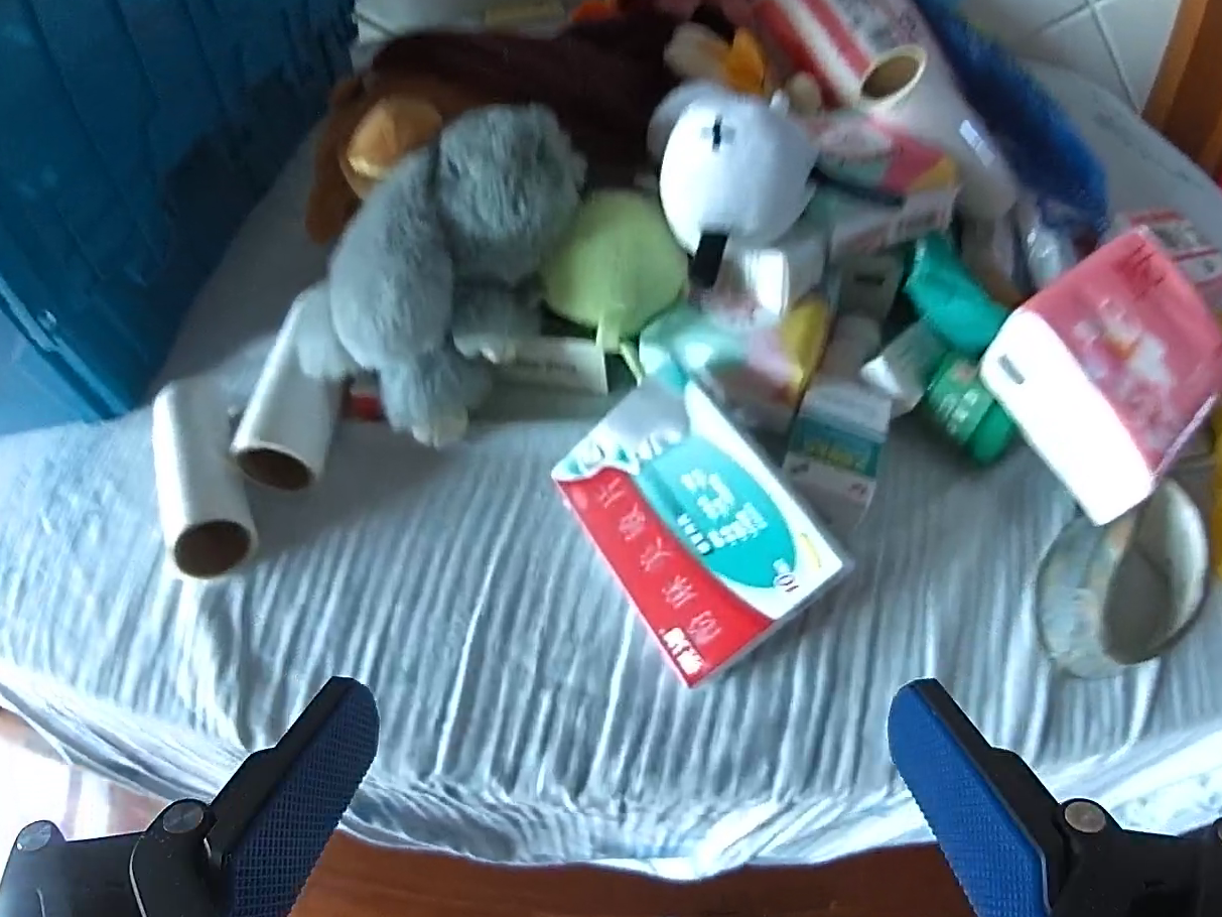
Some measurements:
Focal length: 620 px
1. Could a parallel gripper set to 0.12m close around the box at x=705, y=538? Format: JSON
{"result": true}
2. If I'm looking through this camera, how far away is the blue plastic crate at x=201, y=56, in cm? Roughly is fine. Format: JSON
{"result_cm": 24}
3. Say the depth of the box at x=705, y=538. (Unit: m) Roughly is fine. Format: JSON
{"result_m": 0.21}
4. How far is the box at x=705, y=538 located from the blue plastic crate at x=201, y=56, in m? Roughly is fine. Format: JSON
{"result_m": 0.42}
